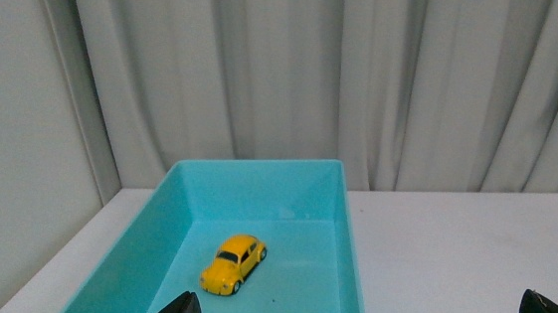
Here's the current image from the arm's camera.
the teal box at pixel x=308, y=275 depth from viewpoint:
50 centimetres
the teal box left-right relation to gripper:
left
